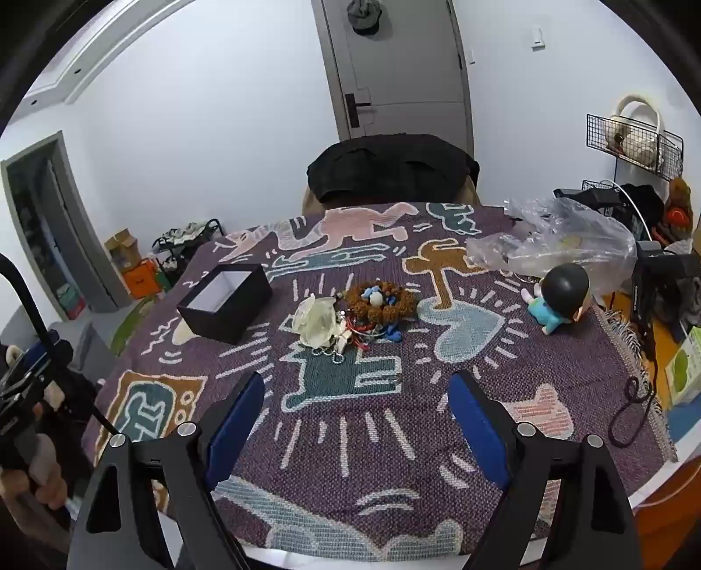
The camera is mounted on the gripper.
[INFO] more remote of the box at (224, 303) and the bench at (504, 373): the box
[INFO] point (383, 110) z-depth: 138.3 cm
[INFO] point (136, 290) z-depth: 209.6 cm
